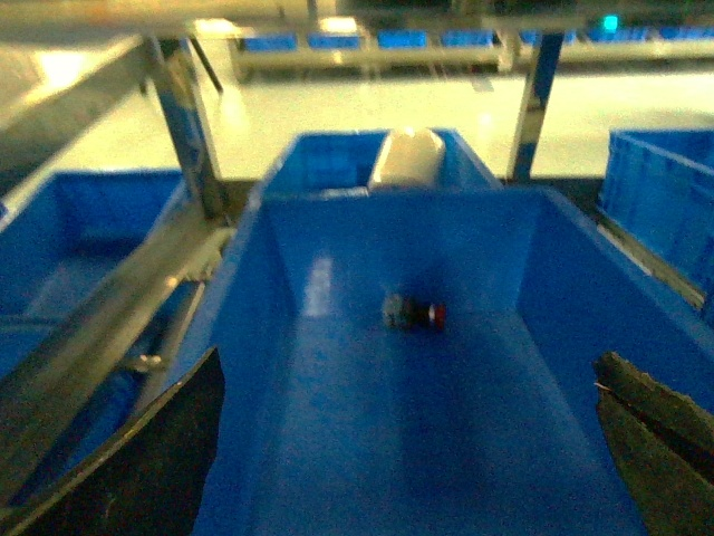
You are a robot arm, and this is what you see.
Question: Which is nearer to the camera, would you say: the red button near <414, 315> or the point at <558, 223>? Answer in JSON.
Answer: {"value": "point at <558, 223>"}

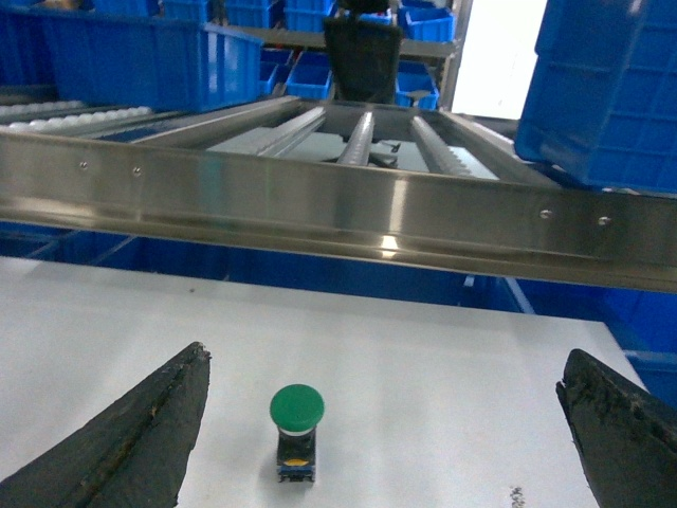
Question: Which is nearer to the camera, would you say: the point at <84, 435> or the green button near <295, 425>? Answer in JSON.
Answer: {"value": "point at <84, 435>"}

